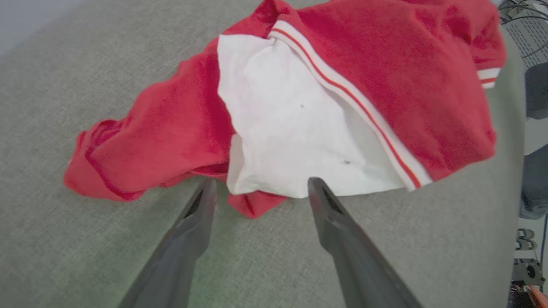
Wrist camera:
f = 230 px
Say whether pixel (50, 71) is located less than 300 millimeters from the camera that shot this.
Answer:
yes
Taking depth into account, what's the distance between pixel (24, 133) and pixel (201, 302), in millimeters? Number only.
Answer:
168
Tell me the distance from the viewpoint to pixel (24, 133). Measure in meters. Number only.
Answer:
0.149
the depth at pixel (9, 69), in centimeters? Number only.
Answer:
16.6
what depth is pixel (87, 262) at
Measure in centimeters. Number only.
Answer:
12.6
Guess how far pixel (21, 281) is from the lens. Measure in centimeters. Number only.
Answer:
11.6
